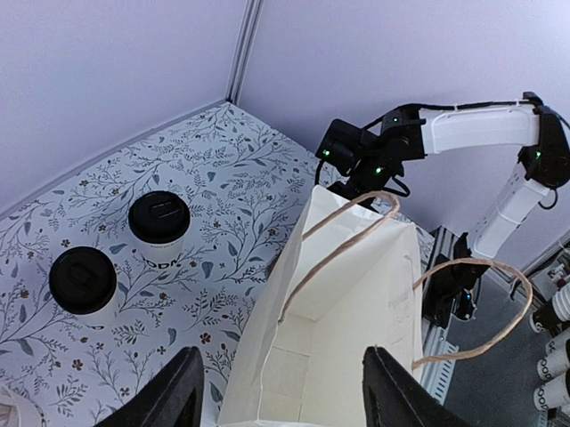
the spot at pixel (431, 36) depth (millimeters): 534
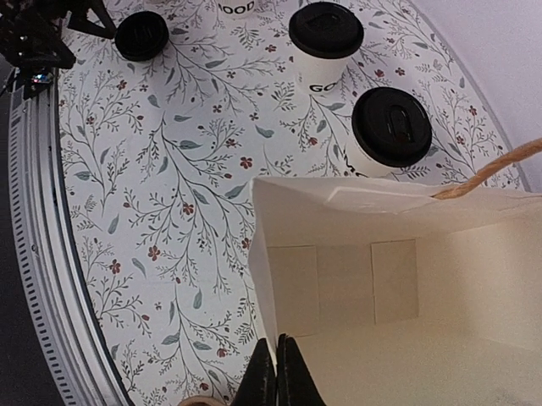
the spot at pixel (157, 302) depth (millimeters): 335
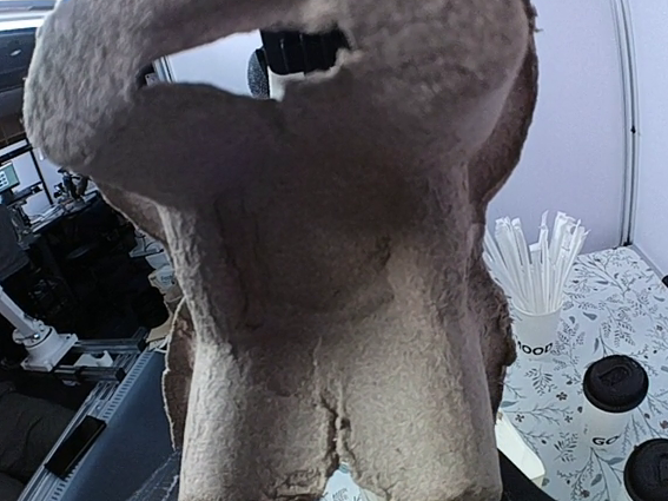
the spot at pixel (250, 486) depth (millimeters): 64
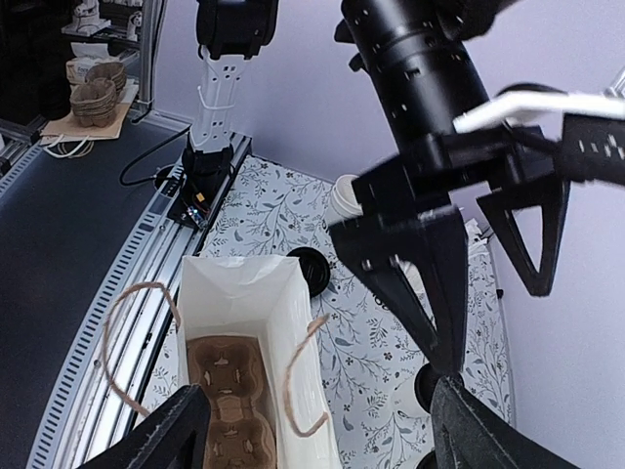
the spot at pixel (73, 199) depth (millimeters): 545
